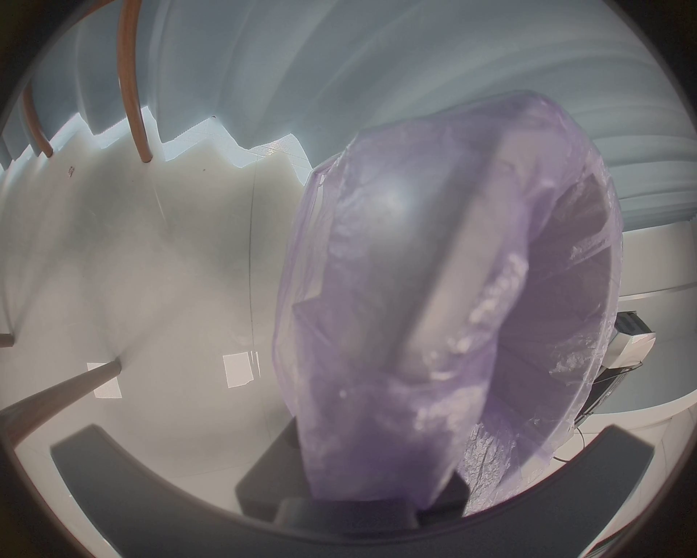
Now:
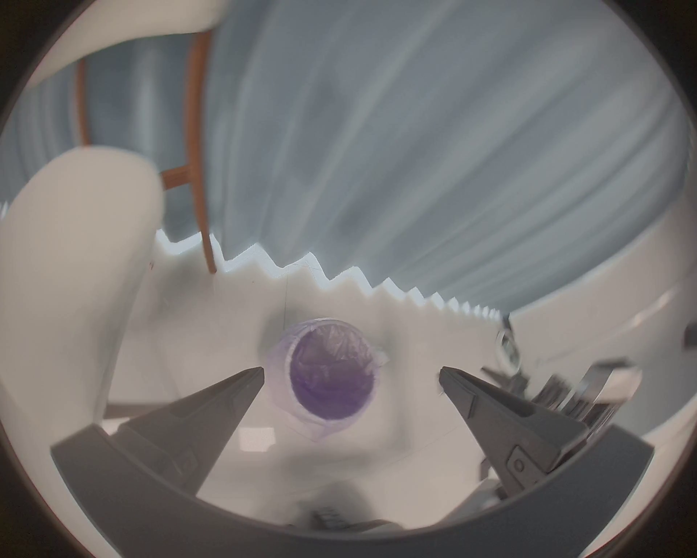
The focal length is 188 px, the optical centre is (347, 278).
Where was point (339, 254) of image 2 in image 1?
[335, 131]
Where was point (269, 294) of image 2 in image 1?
[229, 186]
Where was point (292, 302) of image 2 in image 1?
[262, 198]
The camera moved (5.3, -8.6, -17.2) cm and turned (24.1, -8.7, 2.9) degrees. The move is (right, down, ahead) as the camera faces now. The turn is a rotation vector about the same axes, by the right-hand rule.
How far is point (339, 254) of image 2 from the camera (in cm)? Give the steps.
Match in image 1: (335, 131)
Lens distortion: too large to triangulate
Estimated depth: about 68.3 cm
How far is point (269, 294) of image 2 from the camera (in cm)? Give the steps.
Match in image 1: (229, 186)
Lens distortion: too large to triangulate
Estimated depth: about 66.9 cm
